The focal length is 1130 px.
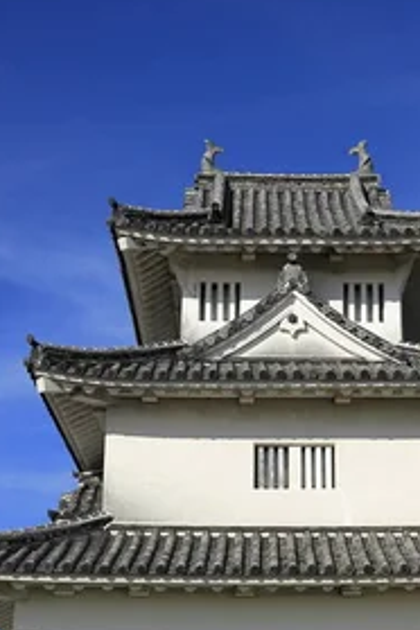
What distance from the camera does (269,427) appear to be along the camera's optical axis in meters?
19.2

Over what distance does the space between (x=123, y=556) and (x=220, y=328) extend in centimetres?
524

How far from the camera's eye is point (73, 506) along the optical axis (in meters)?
20.5

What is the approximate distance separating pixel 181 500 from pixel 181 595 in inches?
85.2

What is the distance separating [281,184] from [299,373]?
26.6 feet

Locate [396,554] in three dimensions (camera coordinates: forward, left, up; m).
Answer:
(17.30, -2.90, -3.73)

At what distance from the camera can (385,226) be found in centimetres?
2189

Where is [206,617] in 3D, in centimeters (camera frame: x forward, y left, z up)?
(1700, 5, -459)

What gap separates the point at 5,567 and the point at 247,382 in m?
4.94

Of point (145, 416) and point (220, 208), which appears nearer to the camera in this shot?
point (145, 416)

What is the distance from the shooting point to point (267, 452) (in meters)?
19.2

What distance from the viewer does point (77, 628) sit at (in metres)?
17.0

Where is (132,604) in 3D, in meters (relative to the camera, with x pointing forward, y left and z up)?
(17.06, 1.18, -4.38)

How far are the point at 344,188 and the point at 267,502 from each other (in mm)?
9316

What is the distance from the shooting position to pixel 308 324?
793 inches

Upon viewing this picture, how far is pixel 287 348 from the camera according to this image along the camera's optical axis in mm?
19964

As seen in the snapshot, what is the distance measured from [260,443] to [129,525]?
2.58 meters

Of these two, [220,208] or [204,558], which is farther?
[220,208]

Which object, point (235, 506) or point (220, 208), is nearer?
point (235, 506)

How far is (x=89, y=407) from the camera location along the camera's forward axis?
65.1 feet

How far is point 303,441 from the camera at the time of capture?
19.1 metres
